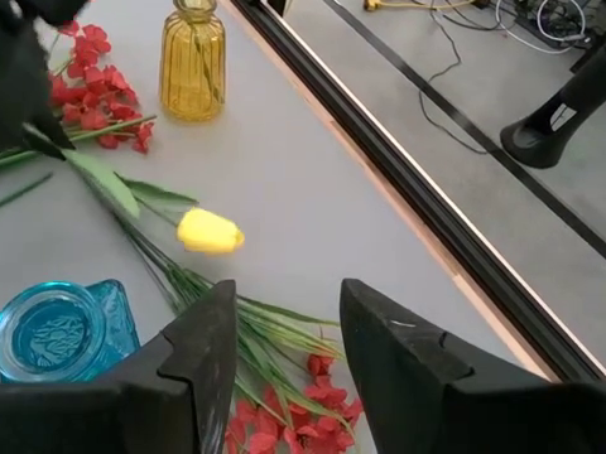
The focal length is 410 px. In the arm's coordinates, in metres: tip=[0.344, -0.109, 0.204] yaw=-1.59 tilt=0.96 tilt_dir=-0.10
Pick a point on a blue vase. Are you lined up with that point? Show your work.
Blue vase: pixel (62, 332)
Where the gripper would land if lowered vertically: (231, 428)
Gap right in the image ≈ -0.084 m
Gap up in the image ≈ 0.017 m
Image right, in the arm's axes = (cos(yaw), sin(yaw)) = (cos(-1.59), sin(-1.59)) = (-0.019, -1.000)
Image up, in the arm's axes = (-sin(yaw), cos(yaw)) = (1.000, -0.019)
Move = gap right × image right + gap up × image up = -0.084 × (-0.019, -1.000) + 0.017 × (1.000, -0.019) = (0.019, 0.084) m
Target = tip + move = (0.344, -0.109) + (0.019, 0.084) = (0.363, -0.025) m
Length of the move = √(0.019² + 0.084²) = 0.086 m
Lined up (within 0.02 m)? 0.086 ≥ 0.02, so no
